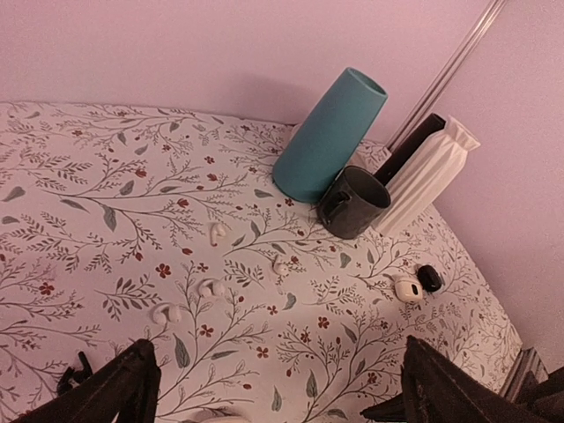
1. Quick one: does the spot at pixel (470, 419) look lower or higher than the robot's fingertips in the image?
lower
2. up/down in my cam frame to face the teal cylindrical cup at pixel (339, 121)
up
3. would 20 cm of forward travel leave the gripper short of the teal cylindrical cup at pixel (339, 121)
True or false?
true
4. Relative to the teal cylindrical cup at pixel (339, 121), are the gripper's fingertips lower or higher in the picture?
lower
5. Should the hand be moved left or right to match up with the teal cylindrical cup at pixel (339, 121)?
right
